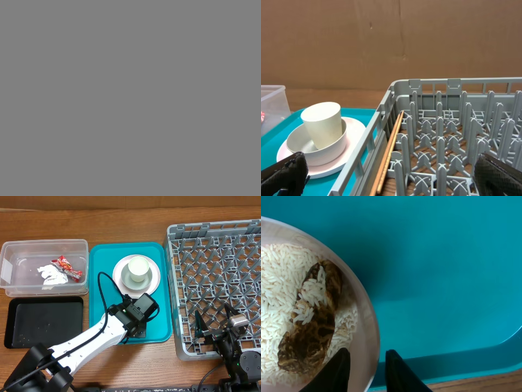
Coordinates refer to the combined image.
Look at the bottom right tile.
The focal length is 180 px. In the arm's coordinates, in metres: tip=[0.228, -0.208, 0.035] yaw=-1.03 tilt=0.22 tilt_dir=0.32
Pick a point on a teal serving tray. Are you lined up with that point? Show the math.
Teal serving tray: pixel (438, 277)
Going straight down, the gripper lands at: (364, 325)
Error right in the image ≈ 0.053 m
Error up in the image ≈ 0.037 m
Image right, in the arm's axes = (cos(yaw), sin(yaw)) = (cos(-1.03), sin(-1.03)) = (0.515, -0.857)
Image up, in the arm's axes = (-sin(yaw), cos(yaw)) = (0.857, 0.515)
Move = error right * image right + error up * image up = 0.053 * (0.515, -0.857) + 0.037 * (0.857, 0.515) = (0.059, -0.026) m
New position = tip + move = (0.228, -0.208) + (0.059, -0.026) = (0.287, -0.234) m
Length of the move = sqrt(0.059^2 + (-0.026)^2) = 0.064 m
Lined up (within 0.02 m)? 0.064 >= 0.02, so no
